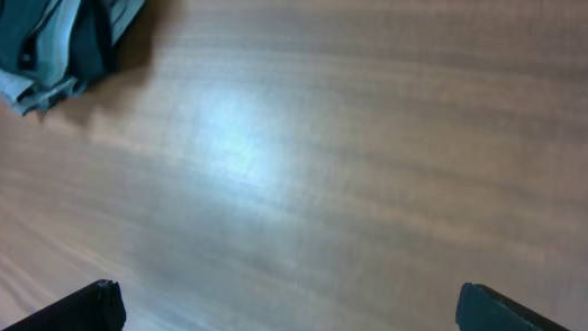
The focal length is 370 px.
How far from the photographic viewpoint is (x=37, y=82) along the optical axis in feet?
1.497

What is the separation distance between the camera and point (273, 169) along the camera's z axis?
37.8cm

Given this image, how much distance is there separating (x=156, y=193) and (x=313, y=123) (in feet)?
0.674

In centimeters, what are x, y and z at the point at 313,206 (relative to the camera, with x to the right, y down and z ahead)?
(1.8, 4.0, 35.4)

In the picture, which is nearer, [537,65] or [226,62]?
[537,65]

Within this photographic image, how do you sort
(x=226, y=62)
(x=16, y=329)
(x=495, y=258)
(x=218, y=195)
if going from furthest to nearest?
(x=226, y=62), (x=218, y=195), (x=495, y=258), (x=16, y=329)

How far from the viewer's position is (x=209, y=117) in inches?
16.66

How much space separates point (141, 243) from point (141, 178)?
79 millimetres

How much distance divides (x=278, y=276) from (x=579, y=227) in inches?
9.84

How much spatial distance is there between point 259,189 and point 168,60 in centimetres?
22.2

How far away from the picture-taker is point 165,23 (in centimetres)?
48.3

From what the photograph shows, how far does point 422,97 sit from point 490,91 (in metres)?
0.056

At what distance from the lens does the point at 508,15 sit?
321 mm

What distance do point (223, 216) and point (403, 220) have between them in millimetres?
185

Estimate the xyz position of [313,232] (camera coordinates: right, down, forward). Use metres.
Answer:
(0.018, 0.064, 0.348)

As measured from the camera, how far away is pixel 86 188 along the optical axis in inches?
18.81

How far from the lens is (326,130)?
1.198 feet

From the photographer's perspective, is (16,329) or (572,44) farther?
(572,44)

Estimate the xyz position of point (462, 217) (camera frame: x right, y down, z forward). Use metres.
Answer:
(0.140, 0.043, 0.303)

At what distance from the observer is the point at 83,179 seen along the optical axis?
48.2 cm

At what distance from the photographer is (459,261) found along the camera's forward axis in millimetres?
297

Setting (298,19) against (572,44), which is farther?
(298,19)

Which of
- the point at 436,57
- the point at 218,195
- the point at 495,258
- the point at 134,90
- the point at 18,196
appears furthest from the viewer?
the point at 18,196
